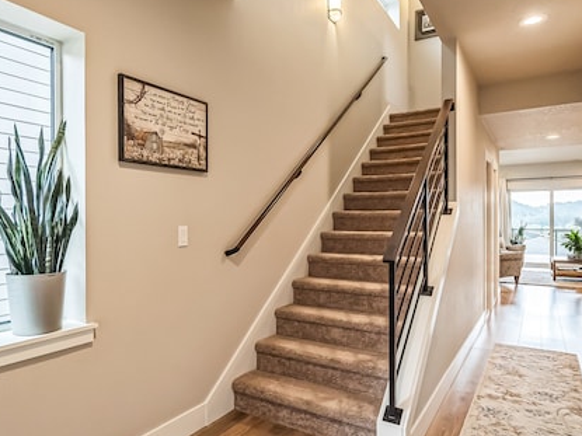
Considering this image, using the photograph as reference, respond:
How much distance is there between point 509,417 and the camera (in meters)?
2.67

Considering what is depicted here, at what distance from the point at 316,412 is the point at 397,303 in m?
0.76

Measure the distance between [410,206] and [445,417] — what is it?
53.3 inches

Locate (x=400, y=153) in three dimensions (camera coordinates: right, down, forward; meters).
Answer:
(1.10, -0.65, 4.50)

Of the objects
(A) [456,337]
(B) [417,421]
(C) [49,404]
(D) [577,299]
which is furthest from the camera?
(D) [577,299]

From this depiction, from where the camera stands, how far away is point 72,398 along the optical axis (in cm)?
173

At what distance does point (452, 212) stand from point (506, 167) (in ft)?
28.0

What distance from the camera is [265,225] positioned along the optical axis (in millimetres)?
2964

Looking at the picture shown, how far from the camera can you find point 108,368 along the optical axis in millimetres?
1887

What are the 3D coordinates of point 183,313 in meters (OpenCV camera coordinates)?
(-0.58, 0.51, 2.29)

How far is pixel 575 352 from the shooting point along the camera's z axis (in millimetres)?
4036

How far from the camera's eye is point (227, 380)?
8.45 feet

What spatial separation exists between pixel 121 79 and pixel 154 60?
256 millimetres

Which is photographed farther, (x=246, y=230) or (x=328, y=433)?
(x=246, y=230)

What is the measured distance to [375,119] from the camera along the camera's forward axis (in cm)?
497

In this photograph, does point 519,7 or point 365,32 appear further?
point 365,32

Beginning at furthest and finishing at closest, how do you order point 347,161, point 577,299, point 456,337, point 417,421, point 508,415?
point 577,299, point 347,161, point 456,337, point 508,415, point 417,421

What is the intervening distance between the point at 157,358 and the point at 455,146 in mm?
2617

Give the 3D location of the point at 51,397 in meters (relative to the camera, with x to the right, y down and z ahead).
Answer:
(-0.95, 0.71, 1.65)

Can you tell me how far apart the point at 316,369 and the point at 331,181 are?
71.0 inches

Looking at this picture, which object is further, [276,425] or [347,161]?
[347,161]

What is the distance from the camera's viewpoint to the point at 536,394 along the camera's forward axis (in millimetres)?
3036

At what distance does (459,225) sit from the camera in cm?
330
